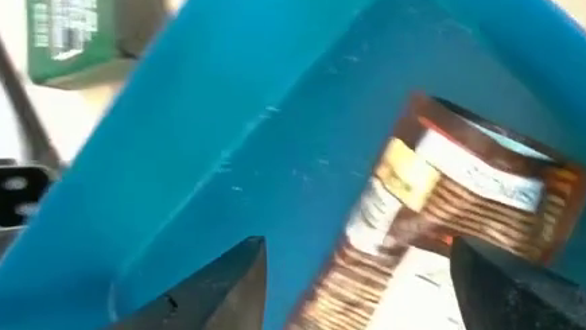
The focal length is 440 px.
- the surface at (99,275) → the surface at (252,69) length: 0.15 meters
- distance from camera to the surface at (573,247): 0.14 meters
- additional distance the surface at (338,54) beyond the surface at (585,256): 0.05 meters
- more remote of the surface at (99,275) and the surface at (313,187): the surface at (99,275)
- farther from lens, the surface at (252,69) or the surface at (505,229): the surface at (252,69)
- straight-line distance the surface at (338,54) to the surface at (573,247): 0.11 meters
